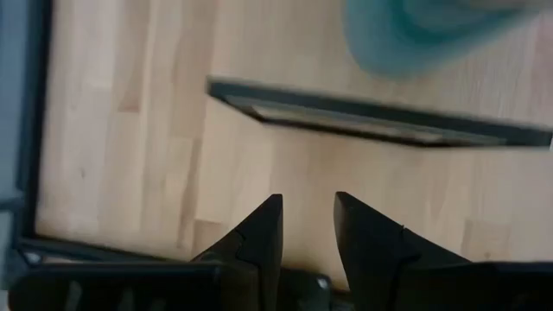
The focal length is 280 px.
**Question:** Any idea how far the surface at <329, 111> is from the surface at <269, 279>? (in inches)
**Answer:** Around 4.7 in.

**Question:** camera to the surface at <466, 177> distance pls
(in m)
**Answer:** Roughly 0.327 m from the viewpoint.

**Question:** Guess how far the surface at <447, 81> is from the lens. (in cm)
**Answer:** Estimated at 33.0 cm.

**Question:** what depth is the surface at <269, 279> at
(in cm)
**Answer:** About 7.7 cm.

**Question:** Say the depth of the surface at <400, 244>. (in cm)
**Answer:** 6.5 cm or so.

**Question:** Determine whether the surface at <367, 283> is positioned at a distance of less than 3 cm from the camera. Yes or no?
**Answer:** No

